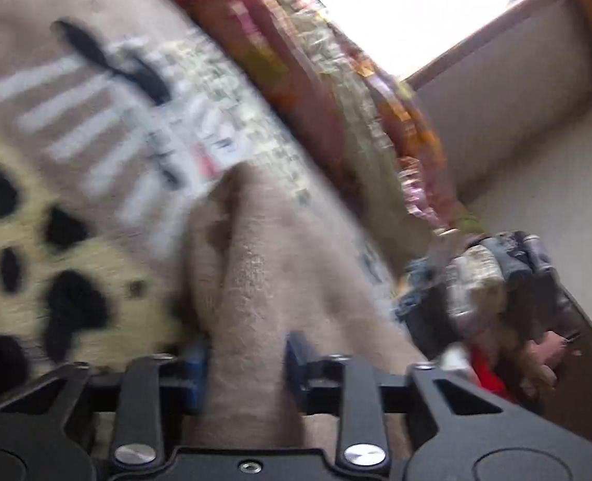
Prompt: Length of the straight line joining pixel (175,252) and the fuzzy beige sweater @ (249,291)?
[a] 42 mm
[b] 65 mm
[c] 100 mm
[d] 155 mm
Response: [b] 65 mm

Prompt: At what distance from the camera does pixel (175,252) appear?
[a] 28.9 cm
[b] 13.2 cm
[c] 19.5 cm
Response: [c] 19.5 cm

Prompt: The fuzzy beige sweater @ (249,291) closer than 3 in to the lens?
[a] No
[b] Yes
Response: [a] No

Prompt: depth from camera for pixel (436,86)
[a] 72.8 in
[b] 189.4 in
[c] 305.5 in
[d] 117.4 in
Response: [a] 72.8 in

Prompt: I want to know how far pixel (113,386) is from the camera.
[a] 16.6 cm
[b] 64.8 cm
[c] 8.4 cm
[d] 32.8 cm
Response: [c] 8.4 cm

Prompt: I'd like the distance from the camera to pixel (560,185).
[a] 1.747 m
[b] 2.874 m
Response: [a] 1.747 m

